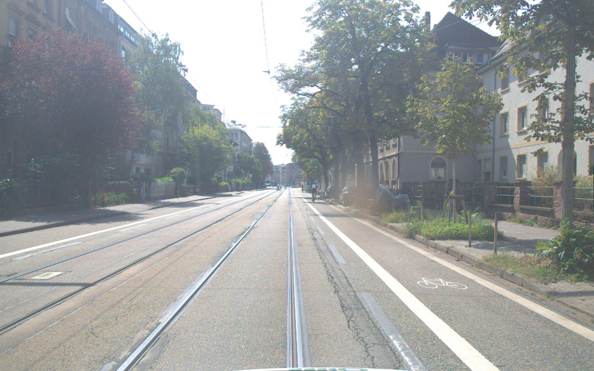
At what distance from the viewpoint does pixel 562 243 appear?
29.3 ft

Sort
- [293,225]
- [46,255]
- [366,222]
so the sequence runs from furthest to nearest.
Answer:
[366,222] → [293,225] → [46,255]

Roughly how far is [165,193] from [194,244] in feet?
109

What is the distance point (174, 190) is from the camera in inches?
1898

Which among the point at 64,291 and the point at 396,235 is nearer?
the point at 64,291

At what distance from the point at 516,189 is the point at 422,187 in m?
13.8

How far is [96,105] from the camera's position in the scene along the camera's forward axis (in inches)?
995

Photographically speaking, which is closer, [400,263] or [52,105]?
[400,263]

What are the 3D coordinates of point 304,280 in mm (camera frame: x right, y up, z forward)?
(40, -1512, 8083)

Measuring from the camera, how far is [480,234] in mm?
14258

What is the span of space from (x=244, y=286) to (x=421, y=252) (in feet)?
19.7

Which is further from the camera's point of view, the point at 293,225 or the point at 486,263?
the point at 293,225

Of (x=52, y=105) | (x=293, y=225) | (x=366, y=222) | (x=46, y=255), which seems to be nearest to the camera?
(x=46, y=255)

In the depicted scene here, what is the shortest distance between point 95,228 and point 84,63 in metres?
12.7

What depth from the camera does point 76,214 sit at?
22301 mm

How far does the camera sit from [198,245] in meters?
12.4

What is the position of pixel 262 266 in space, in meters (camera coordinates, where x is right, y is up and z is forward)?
(-0.74, -1.51, 9.40)

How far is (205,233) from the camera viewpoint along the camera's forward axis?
1528 cm

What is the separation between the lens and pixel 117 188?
34.0m

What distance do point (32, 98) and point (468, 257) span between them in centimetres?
2145

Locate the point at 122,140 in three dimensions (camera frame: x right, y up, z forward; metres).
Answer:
(-9.39, 2.12, 26.12)

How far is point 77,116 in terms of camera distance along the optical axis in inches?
981

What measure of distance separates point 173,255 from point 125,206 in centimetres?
2271
